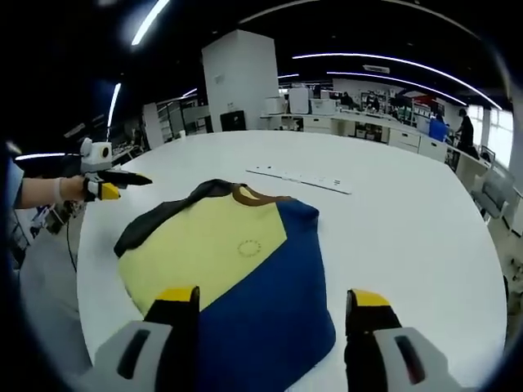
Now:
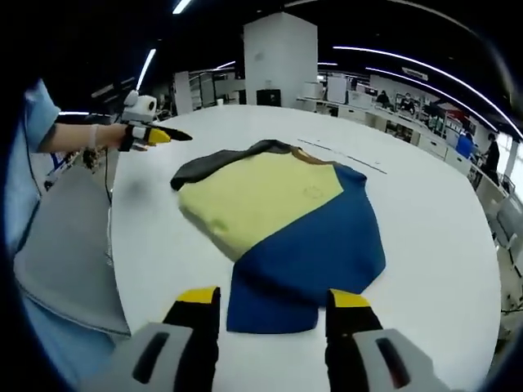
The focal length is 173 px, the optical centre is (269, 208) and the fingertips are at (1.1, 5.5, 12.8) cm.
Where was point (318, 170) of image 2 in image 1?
[259, 213]
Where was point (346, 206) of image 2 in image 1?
[290, 259]
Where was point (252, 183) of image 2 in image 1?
[184, 245]
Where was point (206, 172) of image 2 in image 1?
[144, 235]
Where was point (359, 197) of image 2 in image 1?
[309, 242]
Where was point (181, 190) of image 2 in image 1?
[120, 260]
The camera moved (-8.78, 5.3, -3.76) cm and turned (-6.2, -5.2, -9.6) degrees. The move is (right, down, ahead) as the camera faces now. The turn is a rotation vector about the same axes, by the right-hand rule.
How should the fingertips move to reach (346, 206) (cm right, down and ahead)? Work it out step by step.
Match in image 1: (290, 259)
Lens distortion: too large to triangulate
Estimated depth ≈ 24.2 cm
Right of the camera ≈ 11.6 cm
Down from the camera ≈ -0.3 cm
Offset = (right, down, depth) − fingertips = (11.6, -0.3, 24.2) − (1.1, 5.5, 12.8) = (10.5, -5.8, 11.4) cm
Between the fingers? no
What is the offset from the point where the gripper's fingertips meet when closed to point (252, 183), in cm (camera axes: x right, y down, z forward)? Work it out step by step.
Match in image 1: (184, 245)
Lens distortion: too large to triangulate
Estimated depth ≈ 29.7 cm
Right of the camera = (x − centre x) × depth / focal length = (252 − 269) × 29.7 / 173 = -2.9 cm
Down from the camera = (y − centre y) × depth / focal length = (183 − 208) × 29.7 / 173 = -4.3 cm
Offset = (right, down, depth) − fingertips = (-2.9, -4.3, 29.7) − (1.1, 5.5, 12.8) = (-4.0, -9.8, 16.9) cm
Between the fingers? no
